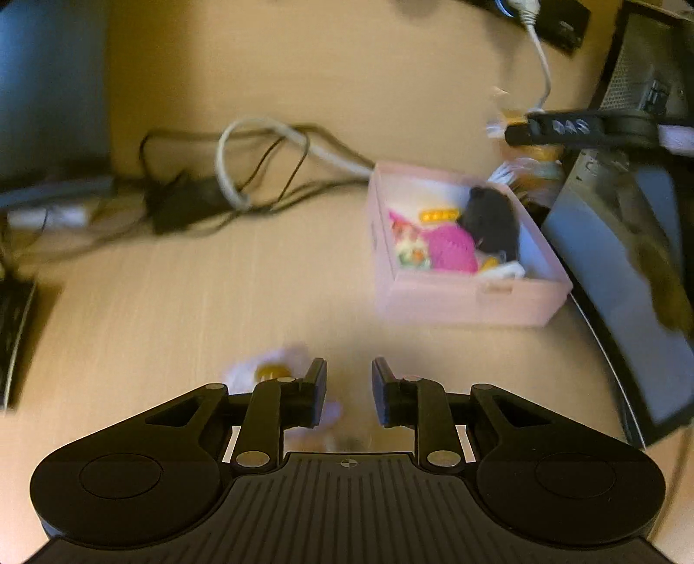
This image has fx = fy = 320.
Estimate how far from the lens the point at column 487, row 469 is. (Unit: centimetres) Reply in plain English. Somewhere near 5.3 centimetres.
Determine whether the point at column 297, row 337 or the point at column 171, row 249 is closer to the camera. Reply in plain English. That's the point at column 297, row 337.
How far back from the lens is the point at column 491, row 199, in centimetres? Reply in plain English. It's 36.3 centimetres away.
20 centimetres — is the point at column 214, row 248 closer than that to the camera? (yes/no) No
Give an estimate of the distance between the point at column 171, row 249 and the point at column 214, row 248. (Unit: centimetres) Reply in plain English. Approximately 5.0 centimetres.
